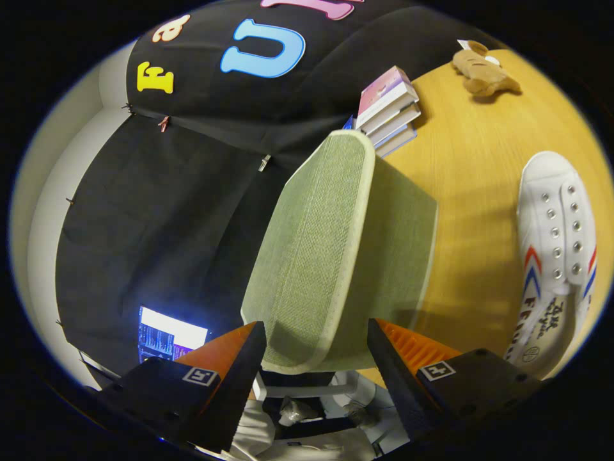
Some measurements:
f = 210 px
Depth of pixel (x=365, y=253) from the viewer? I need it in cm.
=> 16.7
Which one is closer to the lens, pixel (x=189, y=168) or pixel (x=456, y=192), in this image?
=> pixel (x=456, y=192)
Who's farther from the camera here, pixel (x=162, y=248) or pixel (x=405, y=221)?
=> pixel (x=162, y=248)
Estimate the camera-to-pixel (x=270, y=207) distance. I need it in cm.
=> 108.8
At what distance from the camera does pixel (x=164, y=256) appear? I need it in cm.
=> 87.4
